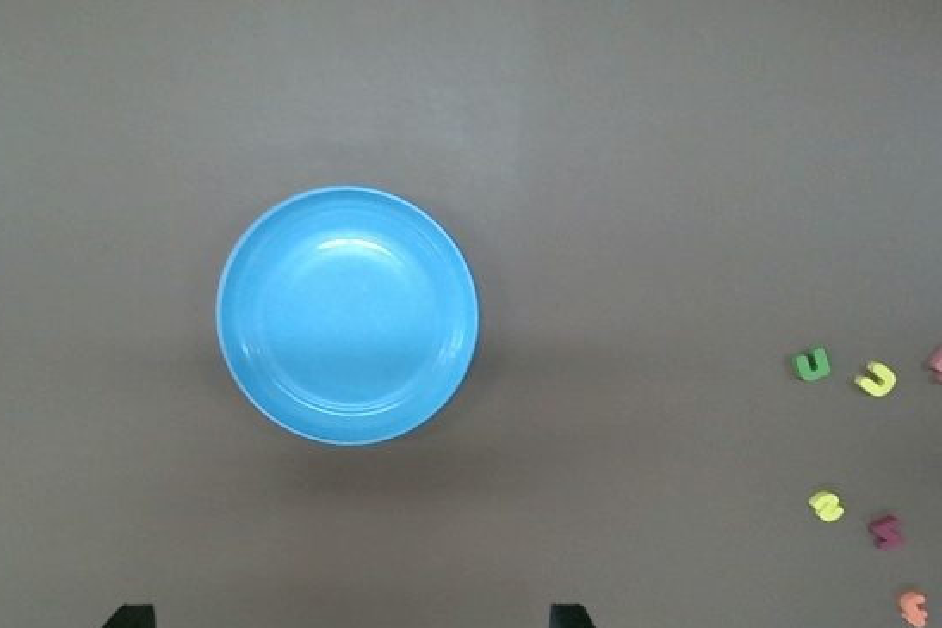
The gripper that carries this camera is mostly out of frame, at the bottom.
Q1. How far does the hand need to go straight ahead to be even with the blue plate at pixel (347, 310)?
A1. 36.7cm.

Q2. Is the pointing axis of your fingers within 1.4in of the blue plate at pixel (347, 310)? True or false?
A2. False.

